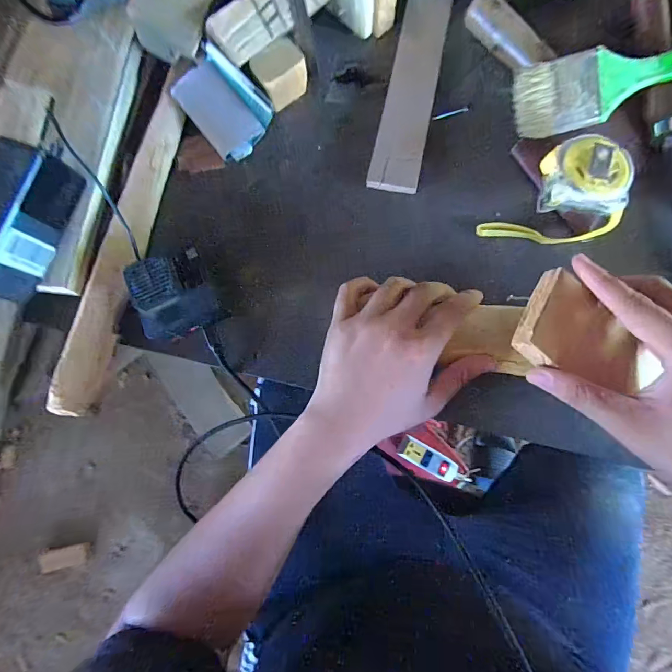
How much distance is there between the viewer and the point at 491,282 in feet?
1.175

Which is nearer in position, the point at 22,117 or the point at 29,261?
the point at 29,261

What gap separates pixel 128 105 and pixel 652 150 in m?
0.506

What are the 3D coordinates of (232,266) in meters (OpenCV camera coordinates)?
(-0.098, -0.066, 0.363)

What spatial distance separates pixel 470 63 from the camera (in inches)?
15.35

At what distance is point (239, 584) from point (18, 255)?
1.075 ft

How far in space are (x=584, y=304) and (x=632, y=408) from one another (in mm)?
76

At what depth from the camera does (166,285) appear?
0.345m

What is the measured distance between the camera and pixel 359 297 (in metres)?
0.308

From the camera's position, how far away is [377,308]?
289mm

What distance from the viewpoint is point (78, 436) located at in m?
0.350

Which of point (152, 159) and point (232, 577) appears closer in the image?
point (232, 577)

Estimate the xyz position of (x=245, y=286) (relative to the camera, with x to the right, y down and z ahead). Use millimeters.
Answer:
(-86, -47, 366)

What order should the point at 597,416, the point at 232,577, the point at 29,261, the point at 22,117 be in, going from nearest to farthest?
1. the point at 597,416
2. the point at 232,577
3. the point at 29,261
4. the point at 22,117

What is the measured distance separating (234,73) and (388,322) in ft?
0.966

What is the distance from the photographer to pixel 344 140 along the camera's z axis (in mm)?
383

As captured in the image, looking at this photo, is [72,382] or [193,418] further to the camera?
[193,418]

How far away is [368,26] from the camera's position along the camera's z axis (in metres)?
0.394

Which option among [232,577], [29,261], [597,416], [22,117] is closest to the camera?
[597,416]

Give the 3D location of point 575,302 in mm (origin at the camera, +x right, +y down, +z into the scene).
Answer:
(169, -24, 270)

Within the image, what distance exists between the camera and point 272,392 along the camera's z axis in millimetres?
373

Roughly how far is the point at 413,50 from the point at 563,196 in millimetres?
221
